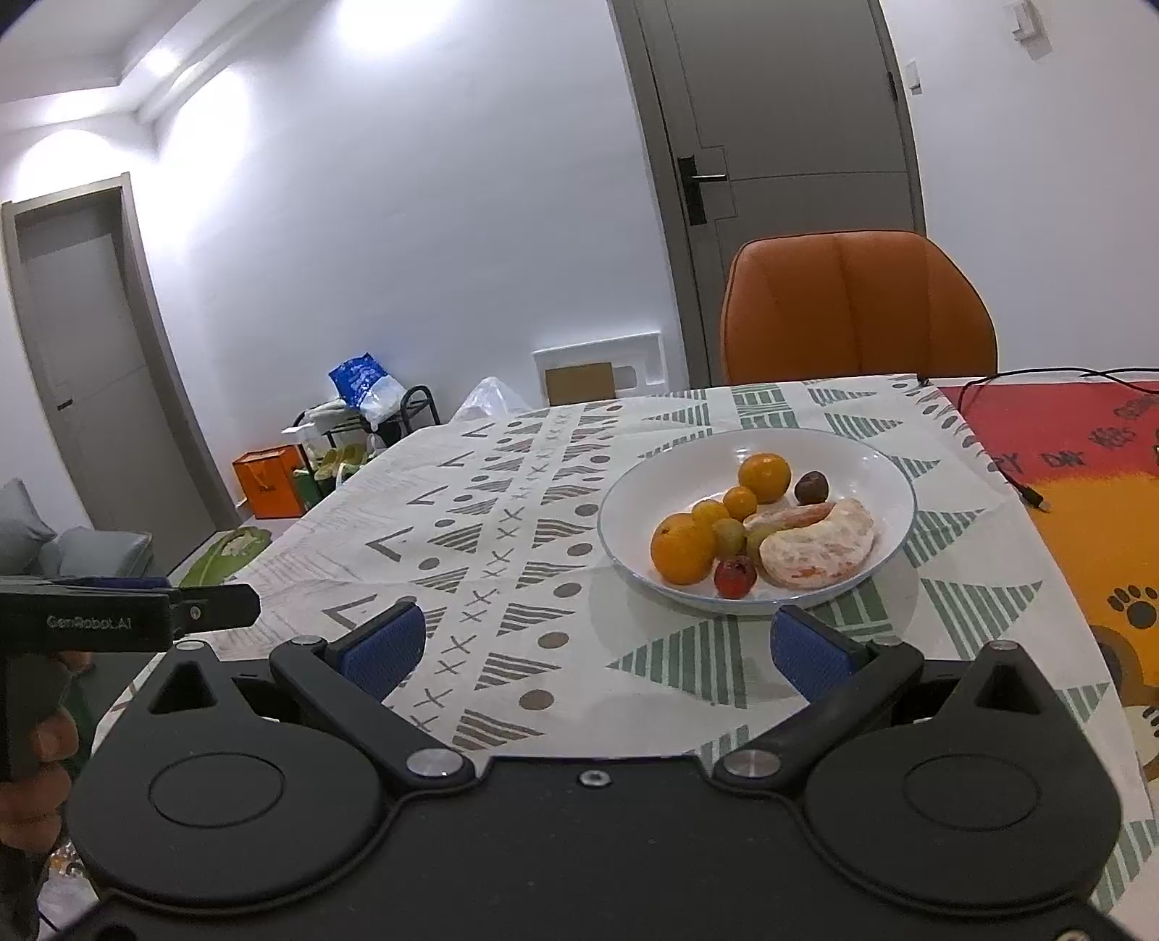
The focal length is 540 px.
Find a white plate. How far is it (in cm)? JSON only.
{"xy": [694, 472], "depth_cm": 41.1}
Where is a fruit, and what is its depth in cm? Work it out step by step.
Position in the image: (766, 475)
Endpoints: (748, 458), (784, 493)
Apparent span = √((784 − 748)² + (493 − 458)²) = 50 px
Real span ≈ 3.6 cm
Depth = focal length × real span / apparent span = 540 × 3.6 / 50 = 38.9 cm
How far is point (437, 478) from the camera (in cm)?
56.0
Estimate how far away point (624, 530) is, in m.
0.354
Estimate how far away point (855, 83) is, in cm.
124.0
